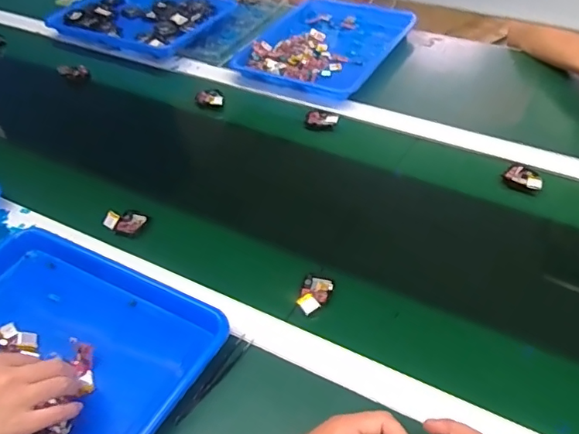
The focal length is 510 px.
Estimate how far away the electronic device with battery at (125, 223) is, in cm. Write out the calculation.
Opposite edges: (105, 215), (143, 228)
Real size ≈ 5.5 cm
Size in the image = √((143 - 105)² + (228 - 215)²) = 40 px
Depth = focal length · real size / size in the image = 510 · 5.5 / 40 = 70.1 cm
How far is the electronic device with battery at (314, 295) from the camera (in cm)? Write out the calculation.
Opposite edges: (320, 277), (306, 316)
Real size ≈ 4.9 cm
Size in the image = √((320 - 306)² + (316 - 277)²) = 41 px
Depth = focal length · real size / size in the image = 510 · 4.9 / 41 = 61.0 cm
